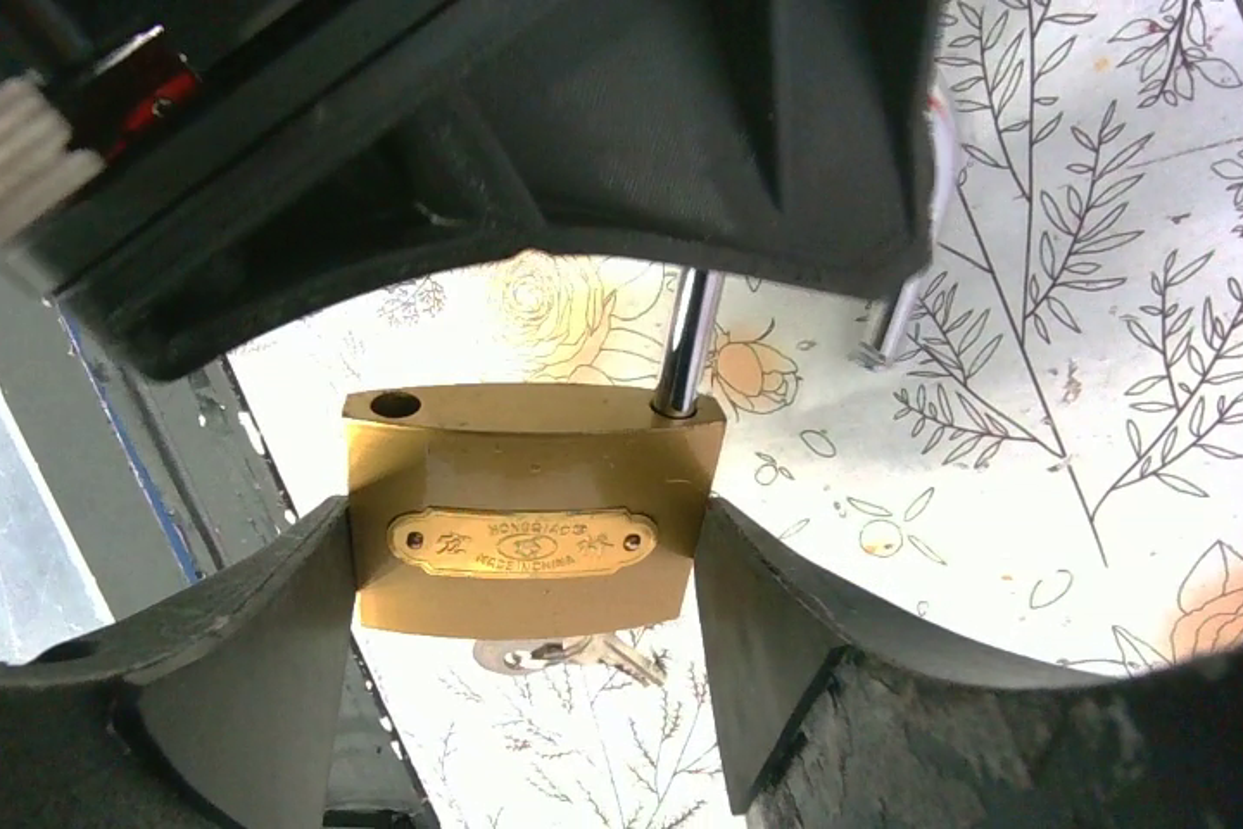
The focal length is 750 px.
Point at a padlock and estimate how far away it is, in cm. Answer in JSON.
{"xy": [529, 484], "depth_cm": 13.1}
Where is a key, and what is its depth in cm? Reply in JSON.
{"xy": [625, 655], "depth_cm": 20.6}
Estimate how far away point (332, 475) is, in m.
0.23
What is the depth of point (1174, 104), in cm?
12.5
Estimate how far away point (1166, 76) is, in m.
0.12
